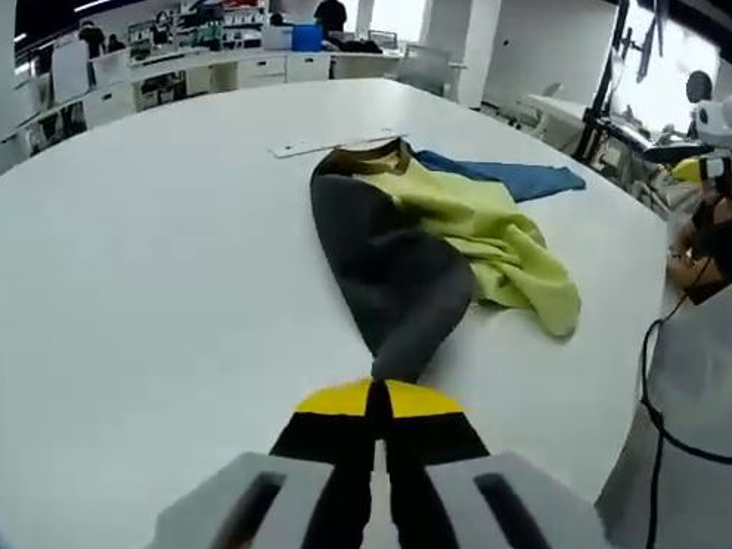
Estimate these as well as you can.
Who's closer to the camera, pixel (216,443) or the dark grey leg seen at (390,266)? Pixel (216,443).
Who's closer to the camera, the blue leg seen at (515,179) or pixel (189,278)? Pixel (189,278).
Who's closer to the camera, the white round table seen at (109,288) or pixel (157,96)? The white round table seen at (109,288).
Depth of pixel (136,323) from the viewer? 21.7cm.
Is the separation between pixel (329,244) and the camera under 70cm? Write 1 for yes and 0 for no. 1
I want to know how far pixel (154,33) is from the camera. 312.1cm.
